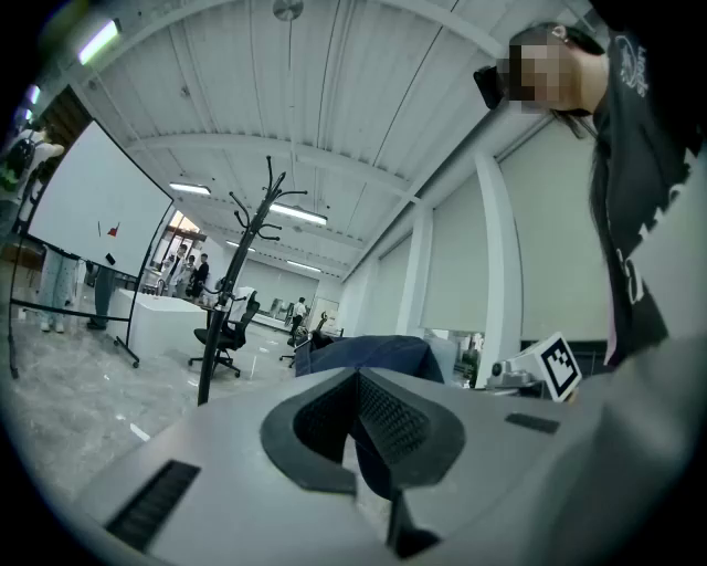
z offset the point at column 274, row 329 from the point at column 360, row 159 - 2.60 m.
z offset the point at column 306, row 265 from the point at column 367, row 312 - 1.17 m.
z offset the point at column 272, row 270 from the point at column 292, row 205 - 1.59 m.
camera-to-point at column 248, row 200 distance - 3.06 m.
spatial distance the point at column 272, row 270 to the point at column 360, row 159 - 3.92 m.
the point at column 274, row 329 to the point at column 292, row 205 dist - 3.38 m.
